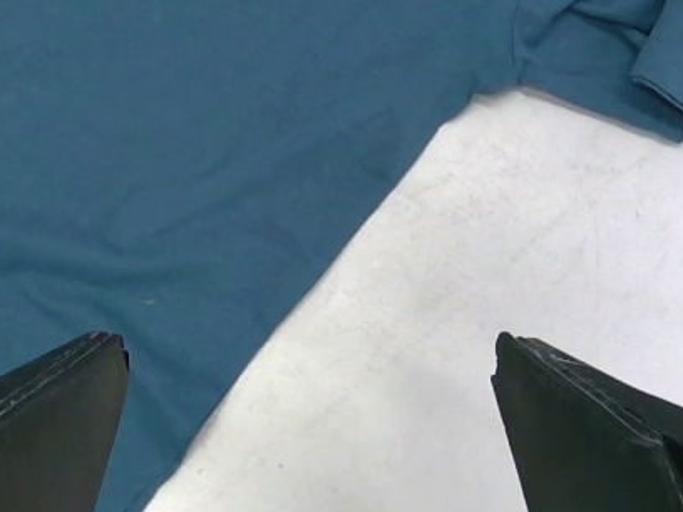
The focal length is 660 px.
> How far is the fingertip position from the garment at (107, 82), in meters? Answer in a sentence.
The separation between the fingertips and the garment at (107, 82) measures 0.216 m.
